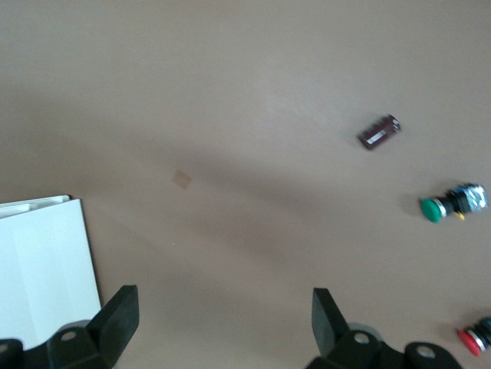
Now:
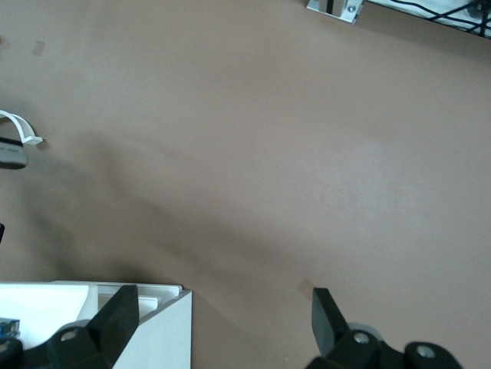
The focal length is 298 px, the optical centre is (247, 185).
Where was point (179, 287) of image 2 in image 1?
[66, 196]
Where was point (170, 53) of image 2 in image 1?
out of view
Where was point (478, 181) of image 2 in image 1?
[322, 50]
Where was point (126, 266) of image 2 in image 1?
[14, 186]
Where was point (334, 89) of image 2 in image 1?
out of view
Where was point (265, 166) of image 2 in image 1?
[123, 64]
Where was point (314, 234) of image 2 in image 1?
[180, 126]
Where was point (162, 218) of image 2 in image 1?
[36, 134]
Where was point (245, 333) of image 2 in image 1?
[134, 227]
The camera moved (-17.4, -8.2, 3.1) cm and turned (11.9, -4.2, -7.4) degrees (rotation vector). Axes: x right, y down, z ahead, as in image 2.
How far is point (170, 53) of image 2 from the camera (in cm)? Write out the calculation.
Same point in image 1: out of view, so can't triangulate
Depth ≈ 54.1 cm
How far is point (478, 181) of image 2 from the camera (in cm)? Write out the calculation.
Same point in image 1: (322, 50)
Lens distortion: small
Without the rotation = (322, 50) rotated by (-11.9, 4.2, 7.4) degrees = (352, 128)
Disparity in x = 352 − 478 = -126 px
Pixels from centre = 352 − 247 = 105 px
Depth = (focal length × move right − pixels from centre × move ahead) ÷ disparity = (298 × (-17.4) − 105 × 3.1) ÷ (-126) = (-5185.2 − 325.5) ÷ (-126) = -5510.7 ÷ (-126) = 43.7 cm
